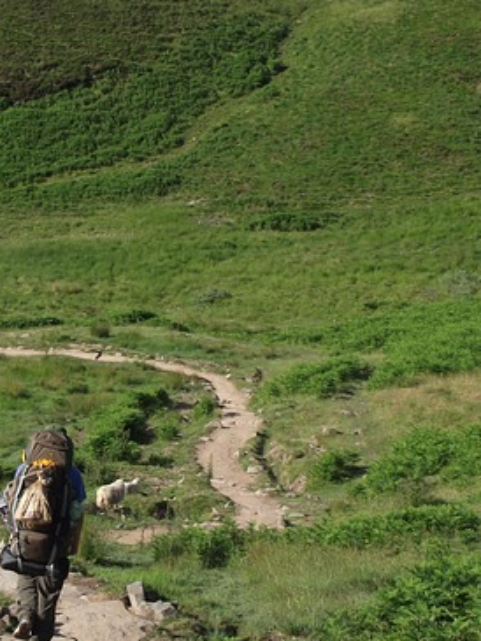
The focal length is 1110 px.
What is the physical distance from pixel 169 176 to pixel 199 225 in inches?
224

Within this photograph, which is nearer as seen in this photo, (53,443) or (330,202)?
(53,443)

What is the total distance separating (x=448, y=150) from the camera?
153 feet

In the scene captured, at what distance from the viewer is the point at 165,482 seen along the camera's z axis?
16142mm

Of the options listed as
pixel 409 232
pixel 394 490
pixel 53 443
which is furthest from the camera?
pixel 409 232

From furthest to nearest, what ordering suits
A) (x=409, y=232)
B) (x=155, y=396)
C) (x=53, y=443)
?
(x=409, y=232) > (x=155, y=396) > (x=53, y=443)

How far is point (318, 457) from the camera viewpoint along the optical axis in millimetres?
16938

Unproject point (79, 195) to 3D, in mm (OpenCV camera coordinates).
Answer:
(-6560, -5087, 44689)

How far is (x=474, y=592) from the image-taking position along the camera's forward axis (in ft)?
28.6

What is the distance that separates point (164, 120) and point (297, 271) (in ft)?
56.5

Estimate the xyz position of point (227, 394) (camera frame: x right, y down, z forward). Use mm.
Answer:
(-274, 1493, 22663)

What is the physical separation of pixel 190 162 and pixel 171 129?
3.38 metres

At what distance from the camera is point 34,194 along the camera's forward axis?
147 feet

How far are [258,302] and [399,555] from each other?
21.8 m

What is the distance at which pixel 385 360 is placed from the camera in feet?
71.6

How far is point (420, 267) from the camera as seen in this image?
34.9 meters

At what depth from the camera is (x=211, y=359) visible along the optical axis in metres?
26.1

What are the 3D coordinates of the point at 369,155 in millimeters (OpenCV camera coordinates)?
(5441, -6966, 46688)

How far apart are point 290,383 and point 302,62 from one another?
120 ft

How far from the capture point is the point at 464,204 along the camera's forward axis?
4143 cm

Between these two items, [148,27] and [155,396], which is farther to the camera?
[148,27]

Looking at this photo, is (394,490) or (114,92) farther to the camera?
(114,92)

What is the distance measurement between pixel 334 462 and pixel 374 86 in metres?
38.6
